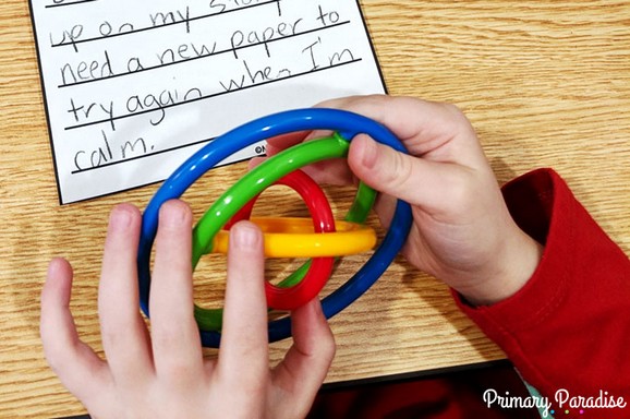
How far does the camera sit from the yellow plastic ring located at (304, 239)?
The yellow plastic ring located at (304, 239) sits about 346 mm away.
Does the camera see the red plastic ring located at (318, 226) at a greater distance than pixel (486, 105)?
Nope.
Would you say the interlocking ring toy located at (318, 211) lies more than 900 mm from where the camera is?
Nope.
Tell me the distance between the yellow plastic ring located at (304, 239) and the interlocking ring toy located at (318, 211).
24 mm or so.
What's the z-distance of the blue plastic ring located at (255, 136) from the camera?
Somewhere near 344 mm.
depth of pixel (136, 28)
Somewhere near 454 mm.
